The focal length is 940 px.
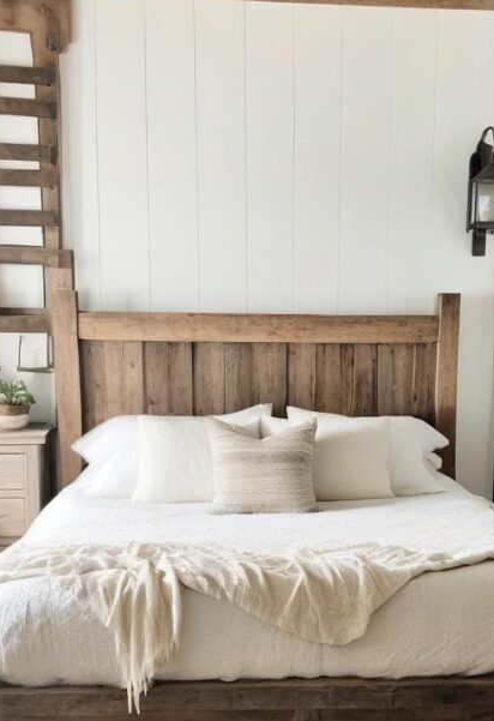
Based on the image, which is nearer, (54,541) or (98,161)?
(54,541)

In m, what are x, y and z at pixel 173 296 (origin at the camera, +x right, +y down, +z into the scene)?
(-0.33, -0.28, 4.37)

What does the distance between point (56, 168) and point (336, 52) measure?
1.36 m

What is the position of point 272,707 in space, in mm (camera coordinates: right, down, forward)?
(64, 875, 2309)

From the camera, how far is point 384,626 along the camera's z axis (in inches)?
93.0

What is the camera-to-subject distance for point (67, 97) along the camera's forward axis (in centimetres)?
434

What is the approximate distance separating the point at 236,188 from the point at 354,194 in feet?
1.77

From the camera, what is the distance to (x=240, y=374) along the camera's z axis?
4279 mm

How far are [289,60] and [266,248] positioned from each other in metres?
0.84

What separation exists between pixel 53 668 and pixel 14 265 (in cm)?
241

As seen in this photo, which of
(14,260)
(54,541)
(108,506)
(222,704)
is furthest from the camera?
(14,260)

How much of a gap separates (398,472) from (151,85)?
2033mm

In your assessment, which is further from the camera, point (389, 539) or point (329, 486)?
point (329, 486)

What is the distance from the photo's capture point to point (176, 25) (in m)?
4.33

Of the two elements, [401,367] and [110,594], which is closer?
[110,594]

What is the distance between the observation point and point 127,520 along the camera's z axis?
3.28 metres

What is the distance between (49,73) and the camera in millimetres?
4302

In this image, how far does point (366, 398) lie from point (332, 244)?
731 mm

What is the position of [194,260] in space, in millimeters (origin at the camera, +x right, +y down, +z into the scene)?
(-235, -448, 4368)

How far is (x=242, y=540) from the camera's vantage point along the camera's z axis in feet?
9.63

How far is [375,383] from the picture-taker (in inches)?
170

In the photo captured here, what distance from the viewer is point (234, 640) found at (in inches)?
91.7

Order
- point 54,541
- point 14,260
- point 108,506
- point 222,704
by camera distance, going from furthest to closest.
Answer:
1. point 14,260
2. point 108,506
3. point 54,541
4. point 222,704
